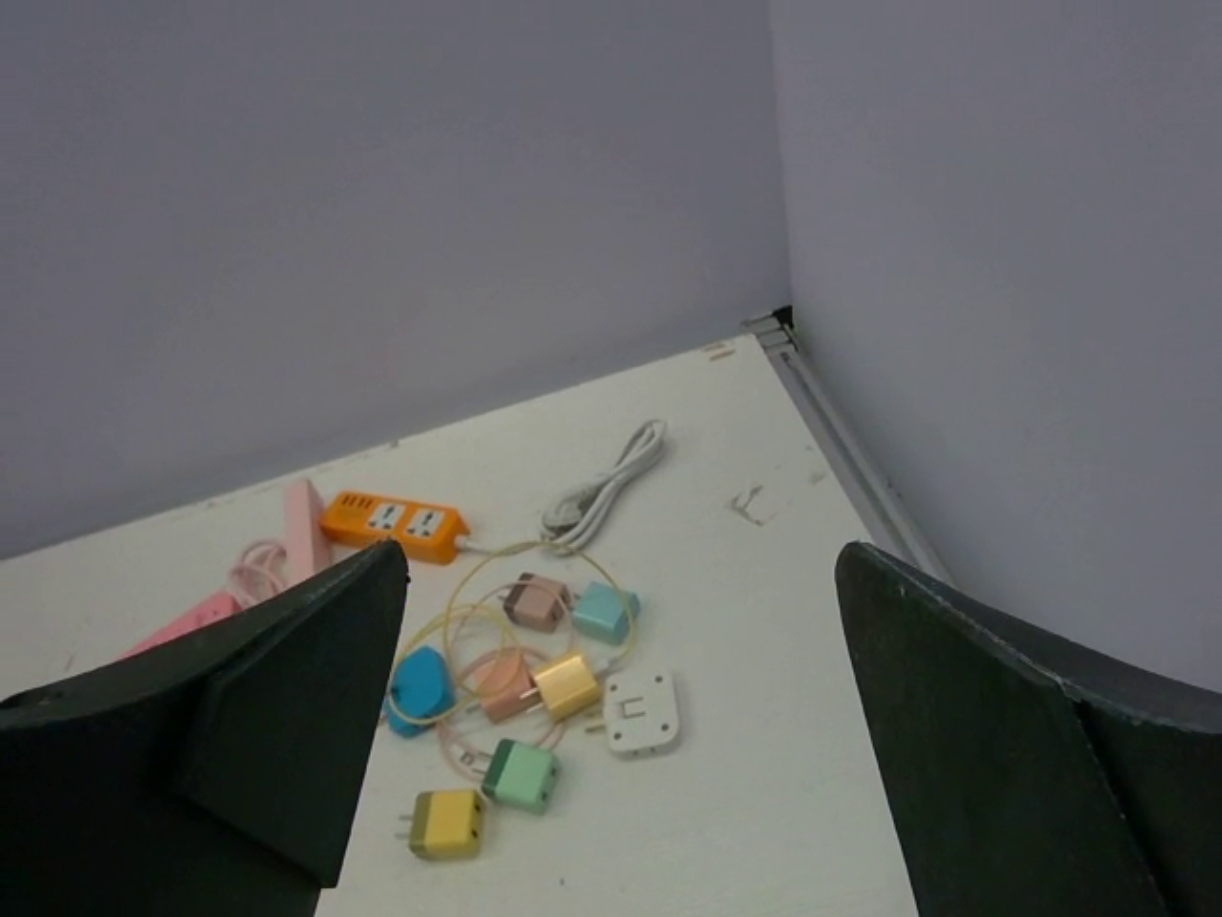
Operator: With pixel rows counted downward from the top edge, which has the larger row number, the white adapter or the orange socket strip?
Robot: The white adapter.
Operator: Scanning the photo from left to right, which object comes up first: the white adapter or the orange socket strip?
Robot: The orange socket strip.
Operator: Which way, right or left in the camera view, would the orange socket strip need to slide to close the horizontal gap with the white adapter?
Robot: Right.
